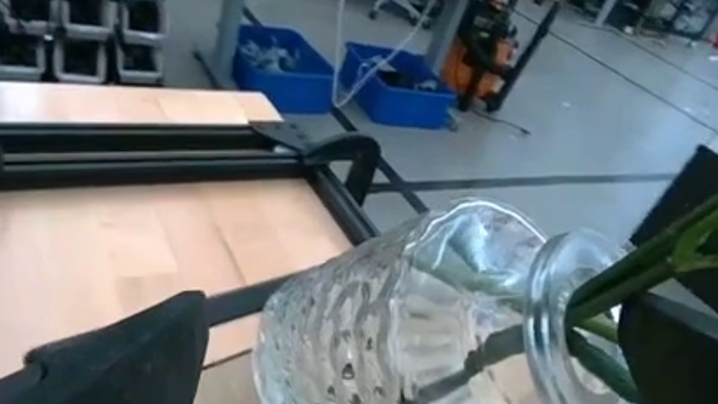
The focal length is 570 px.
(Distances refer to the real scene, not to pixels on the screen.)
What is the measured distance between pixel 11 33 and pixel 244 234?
179.9 centimetres

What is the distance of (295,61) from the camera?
2806 mm

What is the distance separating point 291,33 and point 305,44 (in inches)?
3.57

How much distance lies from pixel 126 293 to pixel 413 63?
2.836m

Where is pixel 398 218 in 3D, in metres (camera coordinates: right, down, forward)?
(0.149, 0.064, 2.160)

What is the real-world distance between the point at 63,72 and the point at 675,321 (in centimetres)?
221.1

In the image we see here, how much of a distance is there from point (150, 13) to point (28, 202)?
1814mm

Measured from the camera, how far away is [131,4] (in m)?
2.002

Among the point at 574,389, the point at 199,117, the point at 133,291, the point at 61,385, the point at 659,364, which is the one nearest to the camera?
the point at 61,385

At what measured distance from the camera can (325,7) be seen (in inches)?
154.27

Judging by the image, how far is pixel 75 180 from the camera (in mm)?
471

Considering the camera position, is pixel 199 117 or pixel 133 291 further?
pixel 199 117

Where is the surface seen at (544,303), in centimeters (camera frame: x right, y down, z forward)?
(4.6, 2.5, 13.8)

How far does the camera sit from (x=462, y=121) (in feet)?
10.347

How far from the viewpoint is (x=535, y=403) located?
14.3 centimetres

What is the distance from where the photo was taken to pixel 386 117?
283.8 cm

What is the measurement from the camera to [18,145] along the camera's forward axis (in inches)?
18.42

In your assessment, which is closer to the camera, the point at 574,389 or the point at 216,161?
the point at 574,389

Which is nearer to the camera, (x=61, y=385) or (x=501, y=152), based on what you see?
(x=61, y=385)

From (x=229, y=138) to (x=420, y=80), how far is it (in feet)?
8.415

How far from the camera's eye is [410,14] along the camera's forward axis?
14.039ft

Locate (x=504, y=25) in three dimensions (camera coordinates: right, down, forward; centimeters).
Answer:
(80.4, -97.8, 314.7)

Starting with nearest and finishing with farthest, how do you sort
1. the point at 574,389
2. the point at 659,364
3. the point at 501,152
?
the point at 659,364 → the point at 574,389 → the point at 501,152
